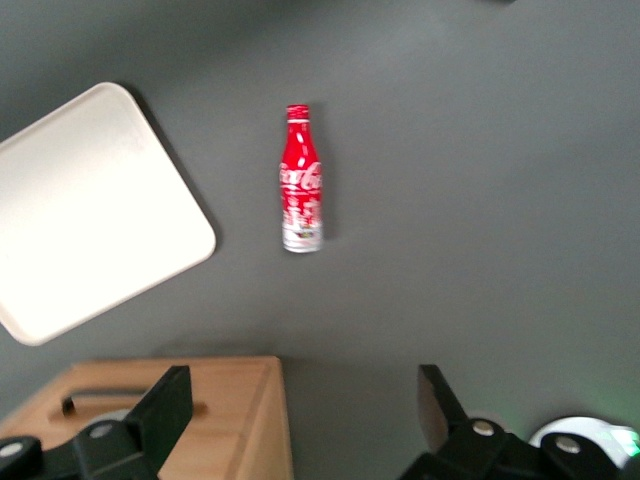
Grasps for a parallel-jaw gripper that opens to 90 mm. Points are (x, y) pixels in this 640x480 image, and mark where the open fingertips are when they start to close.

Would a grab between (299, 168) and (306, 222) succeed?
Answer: No

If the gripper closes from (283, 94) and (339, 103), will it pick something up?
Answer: No

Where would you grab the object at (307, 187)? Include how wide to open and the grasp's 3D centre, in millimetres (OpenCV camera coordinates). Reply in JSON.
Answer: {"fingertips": [[275, 180], [328, 179]], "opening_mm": 70, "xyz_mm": [-30, -82, 518]}

